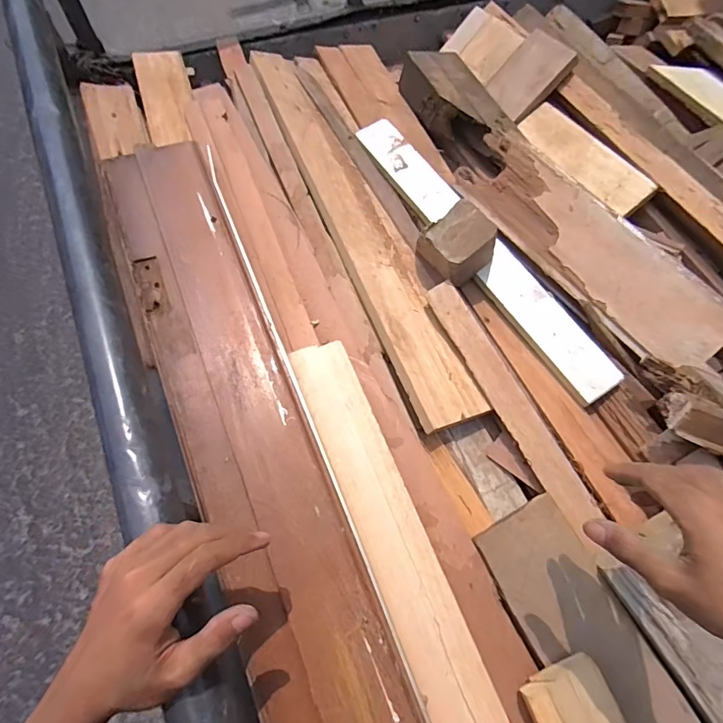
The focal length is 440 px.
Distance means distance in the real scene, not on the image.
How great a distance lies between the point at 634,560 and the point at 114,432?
1.305 ft

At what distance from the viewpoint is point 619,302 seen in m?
0.605

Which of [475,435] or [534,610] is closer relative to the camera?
[534,610]

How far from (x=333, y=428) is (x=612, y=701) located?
0.369 meters

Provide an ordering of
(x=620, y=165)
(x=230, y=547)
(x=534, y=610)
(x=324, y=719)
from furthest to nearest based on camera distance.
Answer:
(x=620, y=165) → (x=534, y=610) → (x=324, y=719) → (x=230, y=547)

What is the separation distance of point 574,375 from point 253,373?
0.407 meters

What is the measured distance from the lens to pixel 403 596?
443 millimetres

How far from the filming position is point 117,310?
0.402 metres

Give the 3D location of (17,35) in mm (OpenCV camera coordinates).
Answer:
(-402, -381, 539)

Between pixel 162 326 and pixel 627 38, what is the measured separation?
4.059 ft

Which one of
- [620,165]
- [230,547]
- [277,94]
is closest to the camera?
[230,547]

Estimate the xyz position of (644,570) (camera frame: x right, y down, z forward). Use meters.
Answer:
(0.185, 0.137, 0.280)

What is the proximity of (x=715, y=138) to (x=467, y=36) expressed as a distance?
482 mm

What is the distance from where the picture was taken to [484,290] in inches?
24.82

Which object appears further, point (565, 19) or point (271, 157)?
point (565, 19)

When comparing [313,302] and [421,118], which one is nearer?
[313,302]

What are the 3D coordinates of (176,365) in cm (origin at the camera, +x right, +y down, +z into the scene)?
(-20.1, 0.4, 49.0)

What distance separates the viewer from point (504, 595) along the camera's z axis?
452 millimetres

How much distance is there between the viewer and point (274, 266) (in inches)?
23.39

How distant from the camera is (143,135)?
69.9cm

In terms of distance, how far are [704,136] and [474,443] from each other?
69.0 cm

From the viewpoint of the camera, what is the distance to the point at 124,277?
1.795 ft

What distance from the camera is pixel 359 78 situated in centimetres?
84.0
